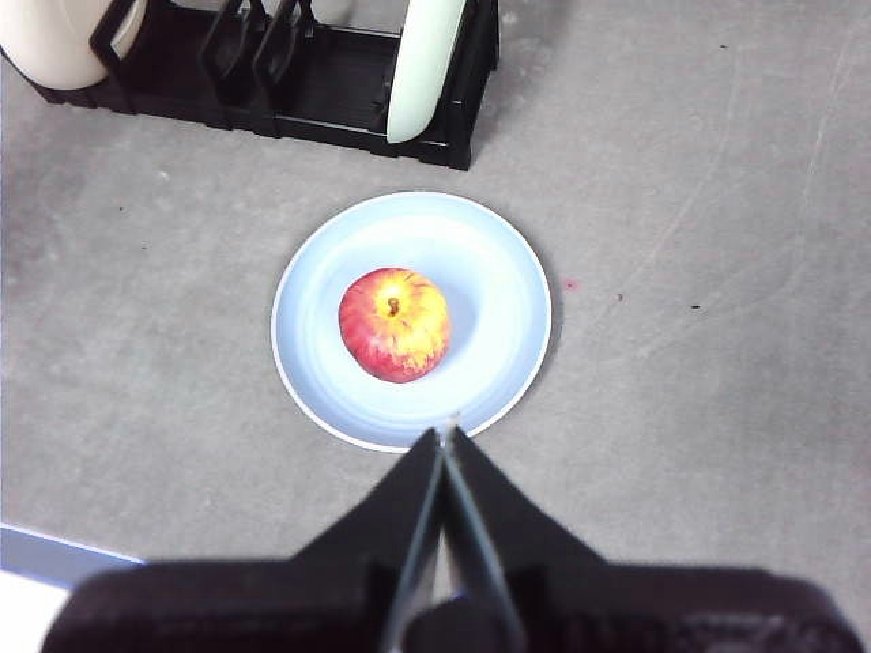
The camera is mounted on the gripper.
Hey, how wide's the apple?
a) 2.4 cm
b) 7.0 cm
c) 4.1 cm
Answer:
b) 7.0 cm
